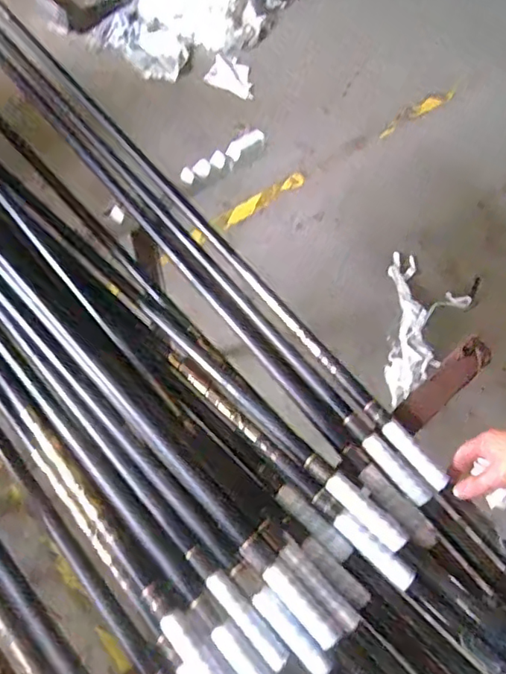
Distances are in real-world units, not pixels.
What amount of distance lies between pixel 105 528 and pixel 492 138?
5.140 feet

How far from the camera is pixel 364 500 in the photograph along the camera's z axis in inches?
21.78

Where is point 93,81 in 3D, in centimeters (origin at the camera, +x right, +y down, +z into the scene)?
(-48.3, -77.8, 176.2)

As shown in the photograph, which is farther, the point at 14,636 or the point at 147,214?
the point at 147,214

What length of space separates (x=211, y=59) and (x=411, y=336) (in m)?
1.069

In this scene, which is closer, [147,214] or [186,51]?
[147,214]

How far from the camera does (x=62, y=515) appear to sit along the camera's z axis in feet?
1.828

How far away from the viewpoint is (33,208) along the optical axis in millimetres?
738

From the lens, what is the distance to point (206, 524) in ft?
1.776

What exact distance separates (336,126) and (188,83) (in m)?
0.466

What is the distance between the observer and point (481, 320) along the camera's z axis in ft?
5.018

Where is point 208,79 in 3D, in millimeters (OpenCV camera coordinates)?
(-132, -782, 1730)

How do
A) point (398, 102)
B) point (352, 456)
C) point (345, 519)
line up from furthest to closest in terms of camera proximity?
point (398, 102) > point (352, 456) > point (345, 519)

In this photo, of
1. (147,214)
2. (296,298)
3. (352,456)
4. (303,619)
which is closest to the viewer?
(303,619)

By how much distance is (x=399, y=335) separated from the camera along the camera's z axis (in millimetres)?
1318

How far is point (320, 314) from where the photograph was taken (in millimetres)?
1470

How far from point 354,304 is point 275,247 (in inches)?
10.44

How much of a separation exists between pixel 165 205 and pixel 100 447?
34.3 cm

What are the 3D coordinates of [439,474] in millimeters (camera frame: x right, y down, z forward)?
(207, 153, 593)

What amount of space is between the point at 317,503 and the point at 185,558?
5.63 inches

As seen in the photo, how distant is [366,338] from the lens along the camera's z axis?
1.446 metres

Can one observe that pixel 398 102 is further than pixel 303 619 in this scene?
Yes

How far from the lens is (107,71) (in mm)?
1744
